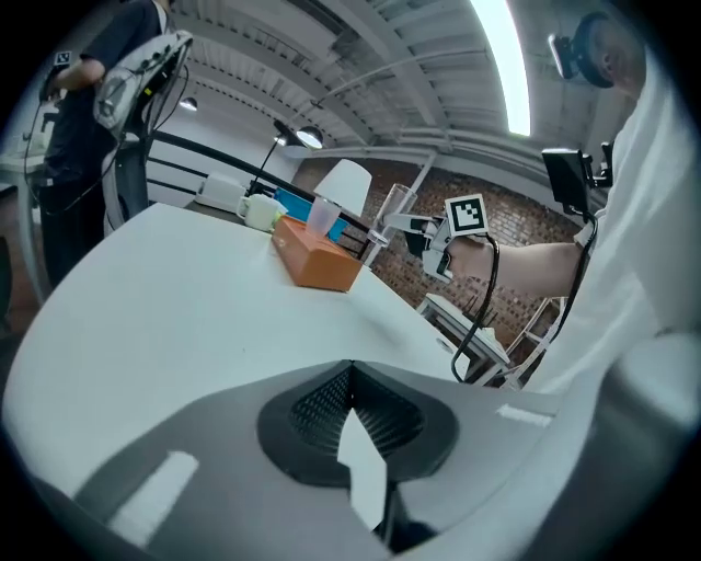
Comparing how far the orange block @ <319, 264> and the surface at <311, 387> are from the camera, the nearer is the surface at <311, 387>.
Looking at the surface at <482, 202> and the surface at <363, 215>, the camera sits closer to the surface at <482, 202>.
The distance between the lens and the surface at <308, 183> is 4799 millimetres.
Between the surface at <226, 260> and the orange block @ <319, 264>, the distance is 168 millimetres.
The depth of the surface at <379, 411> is 73 millimetres.
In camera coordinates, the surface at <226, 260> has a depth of 246 millimetres.
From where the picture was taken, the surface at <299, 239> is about 331 millimetres away.
